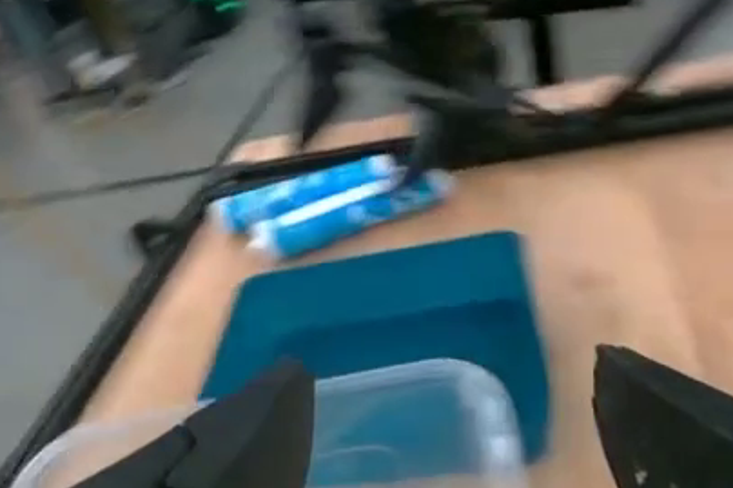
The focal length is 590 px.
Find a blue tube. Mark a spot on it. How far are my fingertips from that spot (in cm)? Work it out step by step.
Where the fingertips would meet: at (449, 364), depth ≈ 11.0 cm
Blue tube: at (300, 231), depth ≈ 63.5 cm
Ahead = object depth - fingertip depth = 63.5 - 11.0 = 52.5 cm
Right of the fingertips ≈ -11.2 cm
Down from the fingertips ≈ -5.2 cm
Distance = √(ahead² + right² + down²) = √(52.5² + (-11.2)² + (-5.2)²) = 53.9 cm
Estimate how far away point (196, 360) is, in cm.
56.5
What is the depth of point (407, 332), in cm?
51.1
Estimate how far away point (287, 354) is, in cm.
53.0
